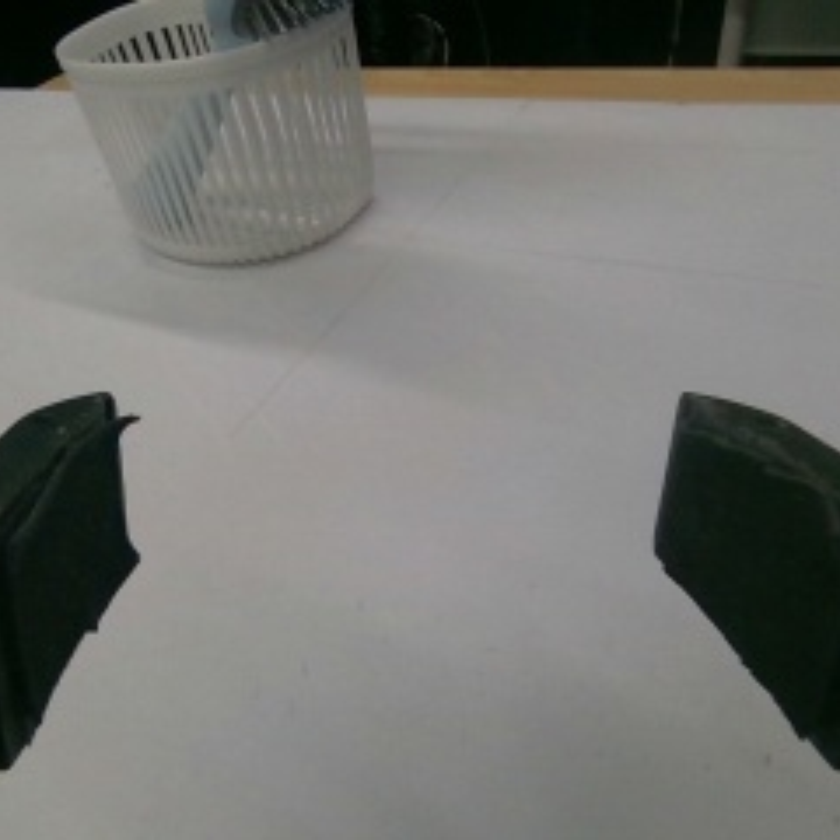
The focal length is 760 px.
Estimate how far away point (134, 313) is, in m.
0.335
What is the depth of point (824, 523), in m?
0.072
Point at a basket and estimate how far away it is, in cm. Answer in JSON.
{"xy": [225, 127], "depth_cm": 29.7}
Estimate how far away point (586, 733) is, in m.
0.168
